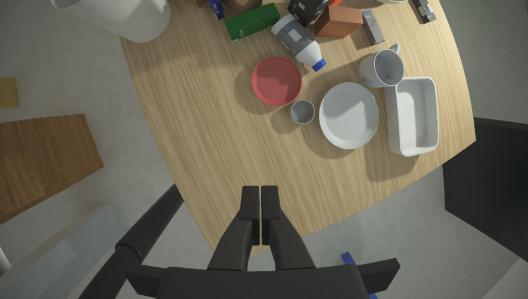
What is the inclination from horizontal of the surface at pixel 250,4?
about 89 degrees
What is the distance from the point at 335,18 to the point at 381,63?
about 18.9 centimetres
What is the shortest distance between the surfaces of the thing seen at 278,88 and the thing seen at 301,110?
about 0.4 centimetres
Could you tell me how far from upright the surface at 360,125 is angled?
about 90 degrees
